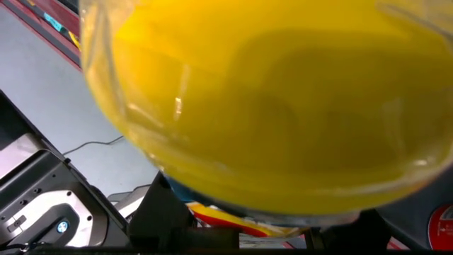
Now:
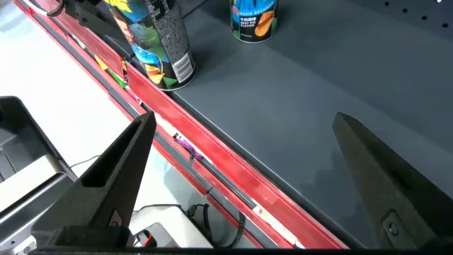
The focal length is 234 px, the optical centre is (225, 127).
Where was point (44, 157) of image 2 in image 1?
[25, 136]
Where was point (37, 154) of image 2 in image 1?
[17, 134]
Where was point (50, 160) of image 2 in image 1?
[31, 138]
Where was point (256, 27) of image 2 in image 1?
out of view
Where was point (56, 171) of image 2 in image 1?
[38, 149]
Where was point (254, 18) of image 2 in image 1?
out of view
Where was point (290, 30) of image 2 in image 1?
out of view
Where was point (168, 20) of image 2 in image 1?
out of view
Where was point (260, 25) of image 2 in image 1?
out of view
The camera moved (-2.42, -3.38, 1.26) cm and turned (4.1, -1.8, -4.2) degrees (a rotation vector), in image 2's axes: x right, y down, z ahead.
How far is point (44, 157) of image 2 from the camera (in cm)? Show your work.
Same point in image 1: (25, 136)
Lens distortion: small
Without the rotation = (25, 136) rotated by (-4.1, 1.8, 4.2) degrees = (36, 138)
Parallax in y = 138 - 157 = -19 px
Pixels from centre = 138 - 127 = 11 px
Depth = (focal length * move down - pixels from centre * move ahead) / parallax = (234 * (-3.38) - 11 * 1.26) / (-19) = (-790.92 - 13.86) / (-19) = -804.78 / (-19) = 42.4 cm
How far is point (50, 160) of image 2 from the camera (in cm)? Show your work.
Same point in image 1: (31, 138)
Lens distortion: small
Without the rotation = (31, 138) rotated by (-4.1, 1.8, 4.2) degrees = (42, 141)
Parallax in y = 141 - 160 = -19 px
Pixels from centre = 141 - 127 = 14 px
Depth = (focal length * move down - pixels from centre * move ahead) / parallax = (234 * (-3.38) - 14 * 1.26) / (-19) = (-790.92 - 17.64) / (-19) = -808.56 / (-19) = 42.6 cm
